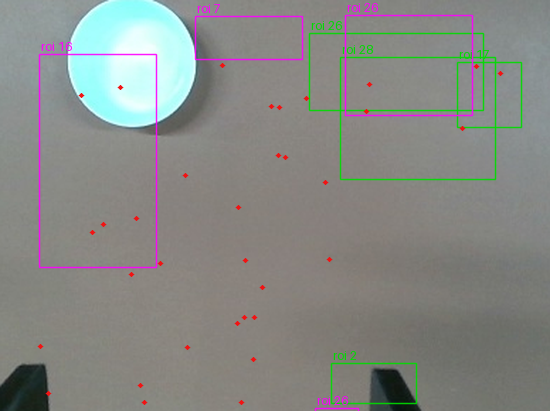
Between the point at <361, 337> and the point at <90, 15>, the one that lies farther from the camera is the point at <361, 337>.
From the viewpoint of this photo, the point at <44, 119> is 0.55 meters away.
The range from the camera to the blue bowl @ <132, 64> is 0.53 meters.
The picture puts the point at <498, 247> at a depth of 0.58 meters.
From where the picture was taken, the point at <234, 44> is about 0.54 meters away.
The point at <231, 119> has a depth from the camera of 0.55 meters.
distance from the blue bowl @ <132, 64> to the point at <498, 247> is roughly 0.42 meters
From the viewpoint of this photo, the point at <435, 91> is 0.55 meters away.
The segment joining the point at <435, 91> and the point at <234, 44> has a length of 0.21 meters.
